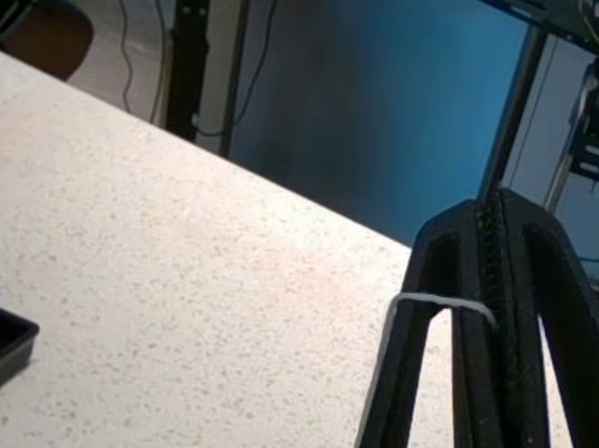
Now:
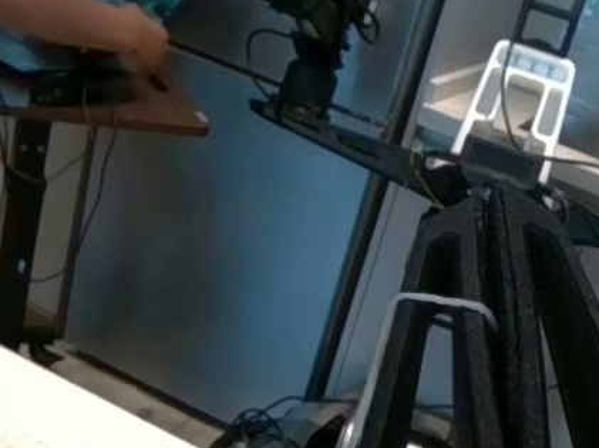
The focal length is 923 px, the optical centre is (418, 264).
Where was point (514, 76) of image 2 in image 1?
out of view
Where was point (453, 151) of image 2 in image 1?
out of view
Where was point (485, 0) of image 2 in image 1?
out of view
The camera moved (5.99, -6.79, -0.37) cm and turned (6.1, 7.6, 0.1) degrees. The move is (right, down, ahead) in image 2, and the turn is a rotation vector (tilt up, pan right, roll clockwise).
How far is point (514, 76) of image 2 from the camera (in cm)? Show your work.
Match in image 1: out of view, so can't triangulate
Estimated depth ≈ 142.4 cm
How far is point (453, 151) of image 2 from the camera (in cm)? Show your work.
Match in image 1: out of view, so can't triangulate
Estimated depth ≈ 129.5 cm
